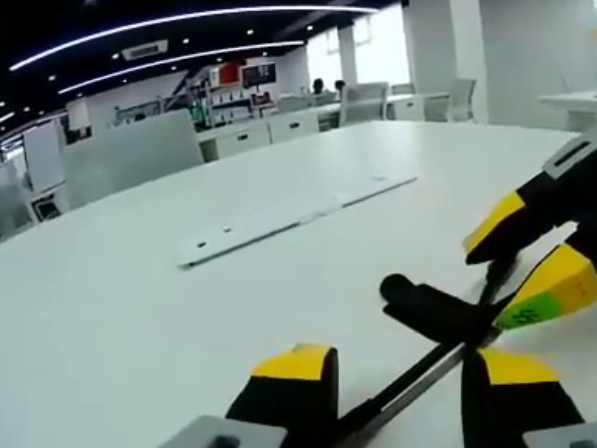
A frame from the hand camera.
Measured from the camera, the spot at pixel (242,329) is 0.2 meters away.
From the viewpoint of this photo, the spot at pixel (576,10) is 2.5 meters away.
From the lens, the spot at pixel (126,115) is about 5.7 meters away.
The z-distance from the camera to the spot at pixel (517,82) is 3.8 meters.
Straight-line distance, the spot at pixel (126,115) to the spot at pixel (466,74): 6.1 meters.
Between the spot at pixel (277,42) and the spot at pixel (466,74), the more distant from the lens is the spot at pixel (277,42).
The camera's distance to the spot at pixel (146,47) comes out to 5.0 meters.
